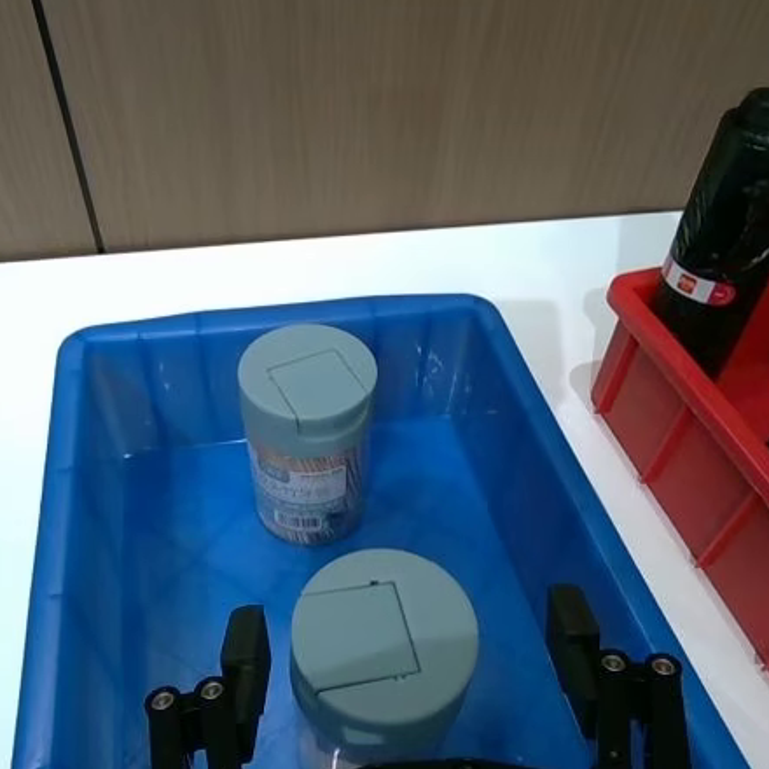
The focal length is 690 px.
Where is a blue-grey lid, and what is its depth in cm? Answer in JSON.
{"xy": [385, 624], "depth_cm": 18.4}
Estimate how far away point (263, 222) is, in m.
0.446
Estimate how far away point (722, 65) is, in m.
0.448
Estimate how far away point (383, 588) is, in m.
0.191
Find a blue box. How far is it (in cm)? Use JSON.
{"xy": [156, 546], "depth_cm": 28.5}
